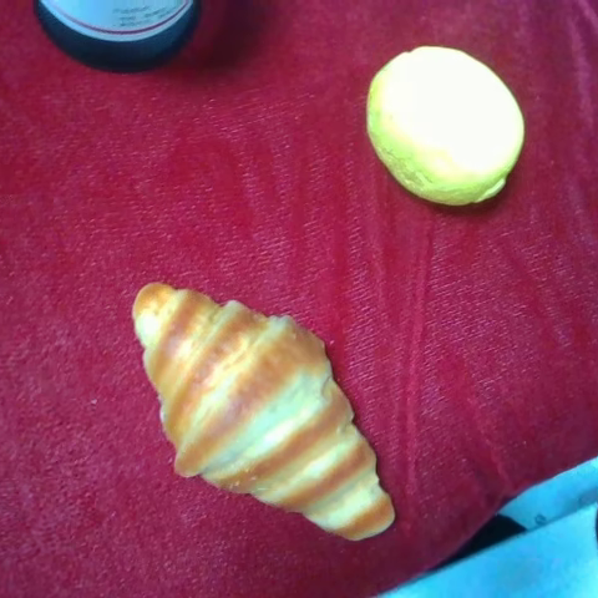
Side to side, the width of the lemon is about 8.1 cm.
